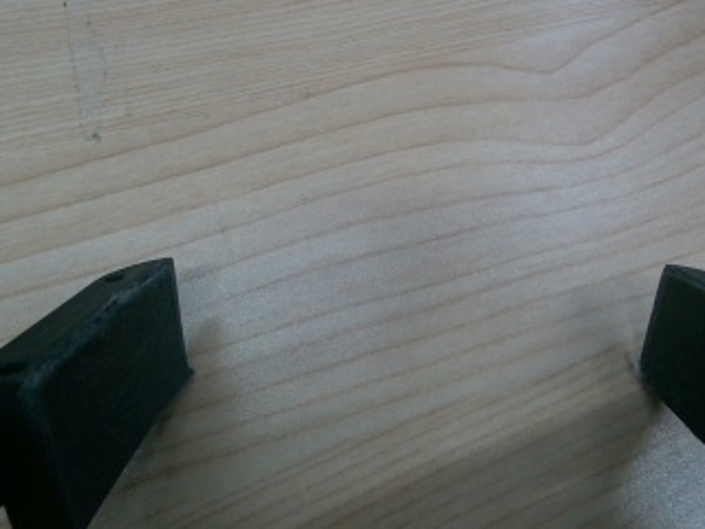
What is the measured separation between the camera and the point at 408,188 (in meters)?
0.119

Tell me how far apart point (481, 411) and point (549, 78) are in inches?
3.74

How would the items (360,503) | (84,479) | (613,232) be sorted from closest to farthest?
(84,479) < (360,503) < (613,232)

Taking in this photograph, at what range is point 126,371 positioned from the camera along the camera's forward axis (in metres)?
0.071

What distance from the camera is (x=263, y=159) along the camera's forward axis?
0.404 feet

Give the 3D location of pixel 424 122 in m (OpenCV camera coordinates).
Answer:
(0.019, -0.038, 0.127)

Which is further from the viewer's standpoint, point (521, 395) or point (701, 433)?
point (521, 395)

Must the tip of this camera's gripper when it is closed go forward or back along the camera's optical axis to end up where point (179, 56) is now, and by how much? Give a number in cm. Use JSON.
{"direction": "forward", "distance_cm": 2.6}

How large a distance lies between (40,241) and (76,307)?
5.7 cm

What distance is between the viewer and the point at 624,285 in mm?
107

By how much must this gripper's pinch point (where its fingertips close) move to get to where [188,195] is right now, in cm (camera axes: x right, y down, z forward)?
(-5.4, -2.5, 0.6)

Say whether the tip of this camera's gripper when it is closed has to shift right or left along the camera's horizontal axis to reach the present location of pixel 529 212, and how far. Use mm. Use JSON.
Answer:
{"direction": "right", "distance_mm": 30}

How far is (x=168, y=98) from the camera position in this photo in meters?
0.132

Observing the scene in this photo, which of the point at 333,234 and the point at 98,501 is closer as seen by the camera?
the point at 98,501

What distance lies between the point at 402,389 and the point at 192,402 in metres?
0.043

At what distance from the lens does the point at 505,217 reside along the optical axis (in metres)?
0.115

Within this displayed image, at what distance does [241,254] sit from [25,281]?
49mm

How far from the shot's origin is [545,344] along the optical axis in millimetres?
101

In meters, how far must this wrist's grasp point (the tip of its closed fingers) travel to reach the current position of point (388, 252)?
0.012

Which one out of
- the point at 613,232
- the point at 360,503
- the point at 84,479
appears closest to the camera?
the point at 84,479

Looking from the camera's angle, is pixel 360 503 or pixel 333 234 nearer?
pixel 360 503

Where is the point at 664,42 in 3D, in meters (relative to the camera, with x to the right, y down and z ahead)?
(0.093, -0.066, 0.138)

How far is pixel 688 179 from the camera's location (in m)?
0.118

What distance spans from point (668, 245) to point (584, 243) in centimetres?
2.0

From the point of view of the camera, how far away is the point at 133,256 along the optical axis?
0.112m

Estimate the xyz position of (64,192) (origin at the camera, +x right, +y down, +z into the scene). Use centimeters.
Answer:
(-7.1, -1.8, 12.0)

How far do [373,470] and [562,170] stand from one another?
85mm
